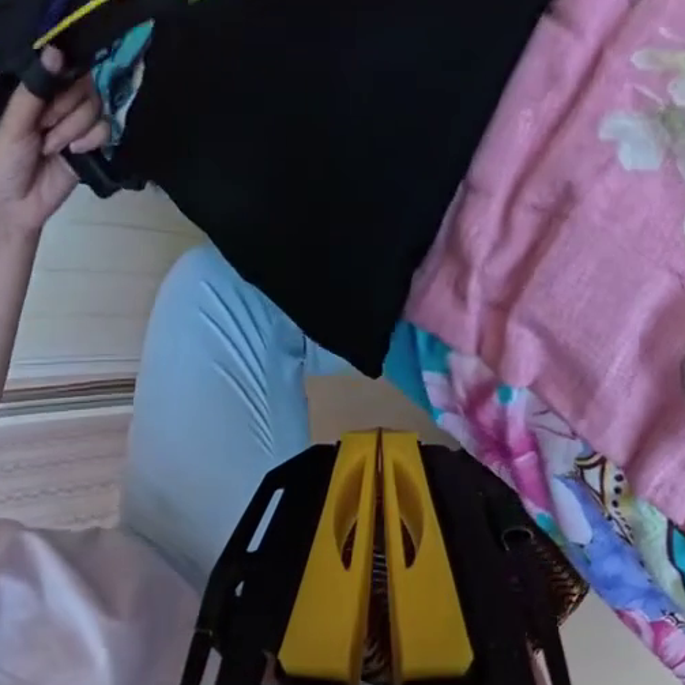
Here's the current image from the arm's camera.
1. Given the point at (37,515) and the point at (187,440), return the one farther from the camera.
point at (37,515)
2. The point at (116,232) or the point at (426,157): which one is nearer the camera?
point at (426,157)
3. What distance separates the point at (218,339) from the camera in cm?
36.9
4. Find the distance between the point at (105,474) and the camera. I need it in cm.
117.3
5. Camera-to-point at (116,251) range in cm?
128.5
